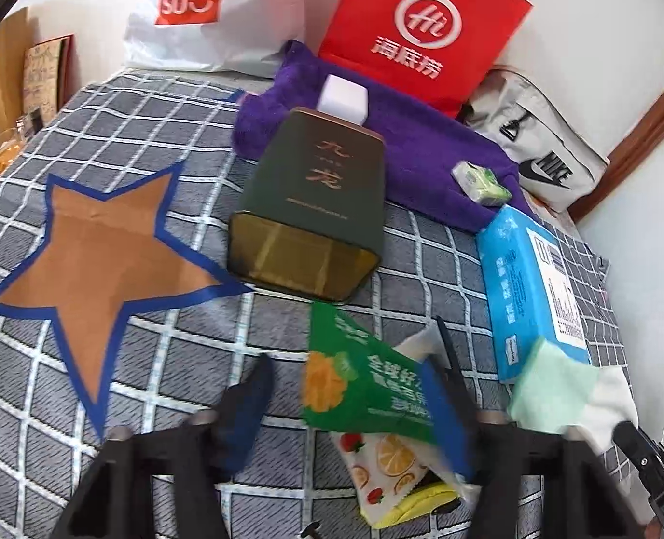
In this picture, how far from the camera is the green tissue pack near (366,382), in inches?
Looks like 4.1 in.
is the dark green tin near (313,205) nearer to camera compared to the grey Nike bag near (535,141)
Yes
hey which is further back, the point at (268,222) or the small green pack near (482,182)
the small green pack near (482,182)
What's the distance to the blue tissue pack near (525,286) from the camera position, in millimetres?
About 200 mm from the camera.
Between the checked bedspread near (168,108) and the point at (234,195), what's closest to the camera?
It looks like the point at (234,195) is nearer.
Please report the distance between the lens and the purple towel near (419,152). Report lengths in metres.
0.338 m.
